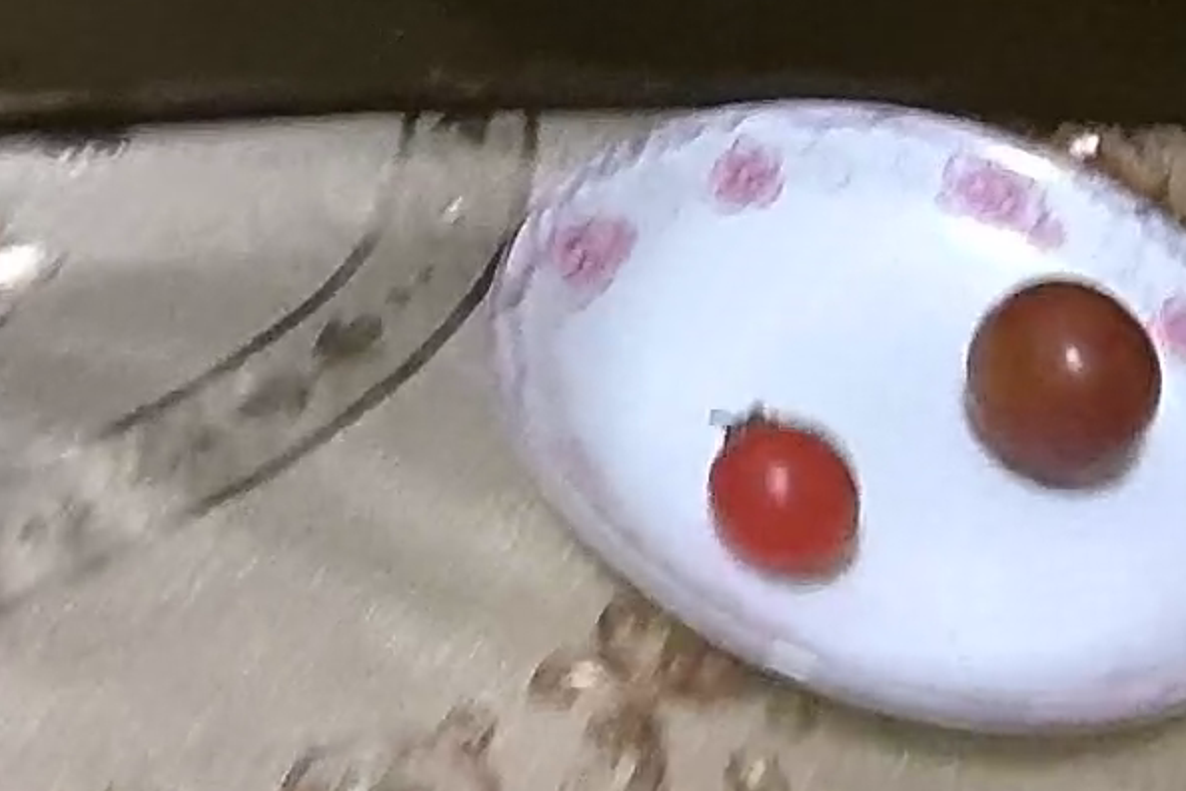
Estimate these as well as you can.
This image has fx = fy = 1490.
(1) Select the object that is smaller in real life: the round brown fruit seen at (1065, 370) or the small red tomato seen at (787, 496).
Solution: the small red tomato
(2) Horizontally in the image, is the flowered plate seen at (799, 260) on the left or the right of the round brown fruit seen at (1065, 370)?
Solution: left
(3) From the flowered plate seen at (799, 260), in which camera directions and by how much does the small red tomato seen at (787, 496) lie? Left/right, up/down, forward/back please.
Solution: left by 2.2cm; down by 6.1cm; back by 7.3cm
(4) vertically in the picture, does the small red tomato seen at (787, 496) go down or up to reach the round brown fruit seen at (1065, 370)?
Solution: up
